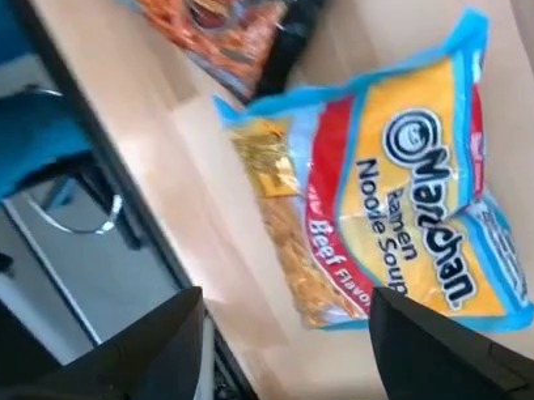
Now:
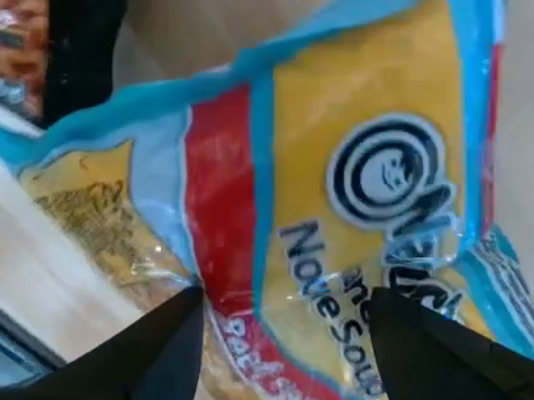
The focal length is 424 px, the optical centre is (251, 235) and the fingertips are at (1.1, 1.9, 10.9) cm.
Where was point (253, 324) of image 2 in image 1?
[332, 227]
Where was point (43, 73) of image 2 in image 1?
[258, 78]
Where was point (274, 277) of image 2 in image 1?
[349, 192]
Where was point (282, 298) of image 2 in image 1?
[352, 213]
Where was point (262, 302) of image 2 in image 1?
[340, 211]
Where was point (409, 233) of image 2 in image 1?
[425, 174]
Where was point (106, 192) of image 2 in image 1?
[274, 137]
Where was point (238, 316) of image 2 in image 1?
[325, 219]
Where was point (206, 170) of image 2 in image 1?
[325, 131]
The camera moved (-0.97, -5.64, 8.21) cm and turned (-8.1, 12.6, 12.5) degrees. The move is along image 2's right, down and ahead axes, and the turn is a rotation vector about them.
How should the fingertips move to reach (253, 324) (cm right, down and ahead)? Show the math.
Same point in image 1: (332, 227)
Lens distortion: small
Without the rotation = (332, 227) rotated by (8.1, -12.6, -12.5) degrees = (229, 160)
Disparity in y = 160 - 324 = -164 px
Pixels from centre = 160 - 235 = -75 px
Depth = (focal length * move down - pixels from centre * move ahead) / disparity = (424 * (-5.64) - (-75) * 8.21) / (-164) = (-2391.36 - (-615.75)) / (-164) = -1775.61 / (-164) = 10.8 cm
Right of the camera = (x - centre x) * depth / focal length = (253 - 251) * 10.8 / 424 = 0.1 cm
Down from the camera = (y - centre y) * depth / focal length = (324 - 235) * 10.8 / 424 = 2.3 cm
From the fingertips = (right, down, depth) - fingertips = (0.1, 2.3, 10.8) - (1.1, 1.9, 10.9) = (-1.0, 0.4, -0.1) cm
Between the fingers? yes
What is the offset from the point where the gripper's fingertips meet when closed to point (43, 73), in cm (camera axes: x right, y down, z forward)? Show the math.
Same point in image 1: (258, 78)
Lens distortion: small
Without the rotation = (258, 78) rotated by (8.1, -12.6, -12.5) degrees = (116, 13)
Disparity in x = 116 - 43 = 73 px
Pixels from centre = 116 - 251 = -135 px
Depth = (focal length * move right - pixels from centre * move ahead) / disparity = (424 * (-0.97) - (-135) * 8.21) / 73 = (-411.28 - (-1108.35)) / 73 = 697.07 / 73 = 9.5 cm
Right of the camera = (x - centre x) * depth / focal length = (43 - 251) * 9.5 / 424 = -4.7 cm
Down from the camera = (y - centre y) * depth / focal length = (73 - 235) * 9.5 / 424 = -3.6 cm
From the fingertips = (right, down, depth) - fingertips = (-4.7, -3.6, 9.5) - (1.1, 1.9, 10.9) = (-5.8, -5.5, -1.4) cm
Between the fingers? no
